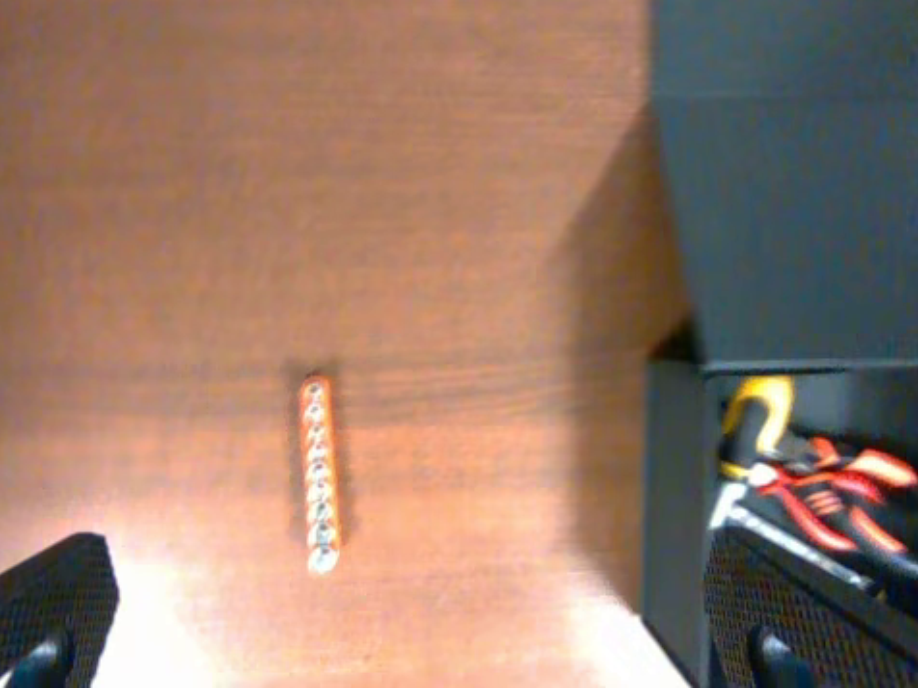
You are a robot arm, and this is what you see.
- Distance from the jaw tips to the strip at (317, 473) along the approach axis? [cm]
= 25.2
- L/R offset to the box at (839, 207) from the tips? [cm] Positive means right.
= 25.0
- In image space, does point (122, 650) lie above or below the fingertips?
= below
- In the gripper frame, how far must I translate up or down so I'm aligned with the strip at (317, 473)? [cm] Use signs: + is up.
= -17.9
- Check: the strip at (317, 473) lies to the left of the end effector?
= yep
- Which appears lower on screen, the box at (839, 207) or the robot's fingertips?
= the robot's fingertips
